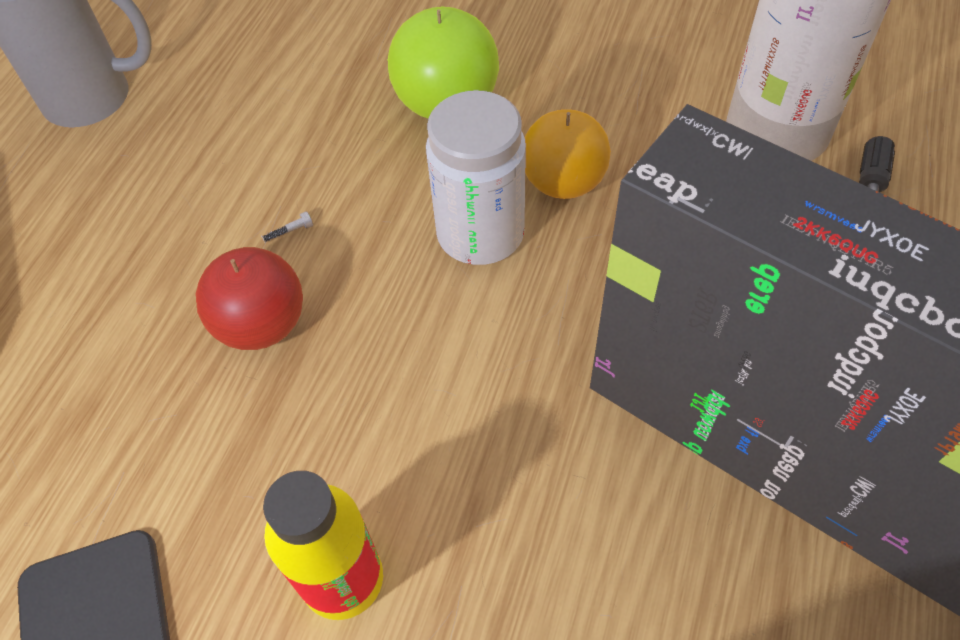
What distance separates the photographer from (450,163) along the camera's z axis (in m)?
0.509

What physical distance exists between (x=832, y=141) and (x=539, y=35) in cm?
24.4

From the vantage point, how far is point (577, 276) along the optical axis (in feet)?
1.912

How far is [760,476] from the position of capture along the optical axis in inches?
19.01

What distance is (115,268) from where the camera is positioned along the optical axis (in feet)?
1.968

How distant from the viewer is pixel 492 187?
520 mm

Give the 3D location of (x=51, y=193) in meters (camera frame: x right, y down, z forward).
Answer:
(-0.314, -0.093, 0.639)

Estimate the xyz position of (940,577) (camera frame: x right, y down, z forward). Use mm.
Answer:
(233, 131, 442)

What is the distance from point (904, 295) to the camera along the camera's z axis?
33.8 centimetres

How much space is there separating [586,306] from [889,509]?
219 mm

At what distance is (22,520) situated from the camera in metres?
0.505

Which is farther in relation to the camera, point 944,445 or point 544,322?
point 544,322

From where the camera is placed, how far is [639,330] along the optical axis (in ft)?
1.486

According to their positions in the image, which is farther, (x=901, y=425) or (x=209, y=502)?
(x=209, y=502)

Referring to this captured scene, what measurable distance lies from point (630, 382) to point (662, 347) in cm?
5.3

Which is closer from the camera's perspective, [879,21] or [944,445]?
[944,445]

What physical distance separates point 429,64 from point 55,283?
297mm
